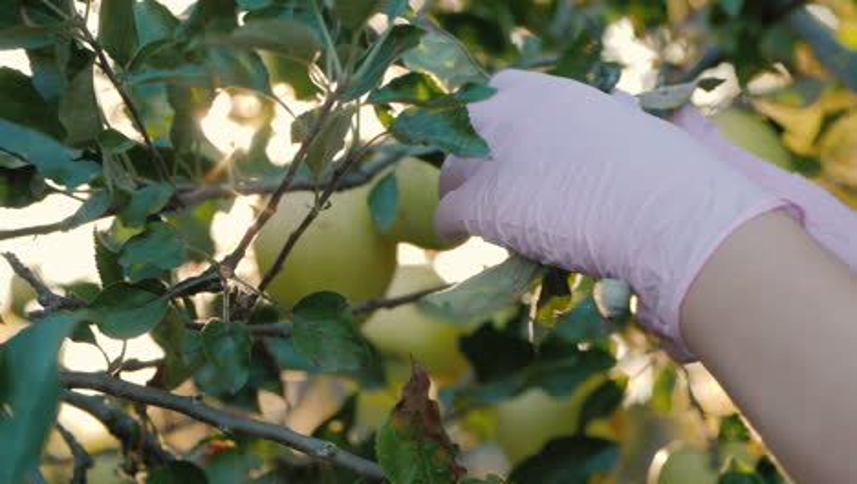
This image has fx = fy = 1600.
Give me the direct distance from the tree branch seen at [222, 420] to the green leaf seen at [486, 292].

151 mm

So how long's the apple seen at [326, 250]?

86 mm

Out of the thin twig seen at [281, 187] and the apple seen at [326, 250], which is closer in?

the thin twig

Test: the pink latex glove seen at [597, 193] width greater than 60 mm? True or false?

true

